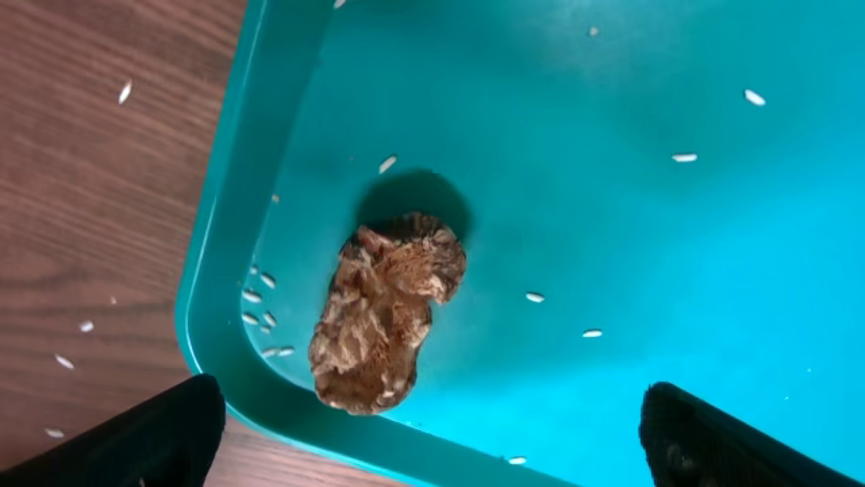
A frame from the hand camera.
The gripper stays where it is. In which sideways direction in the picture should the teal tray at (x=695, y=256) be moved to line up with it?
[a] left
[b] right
a
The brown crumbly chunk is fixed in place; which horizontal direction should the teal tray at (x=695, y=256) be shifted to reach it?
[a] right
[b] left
b
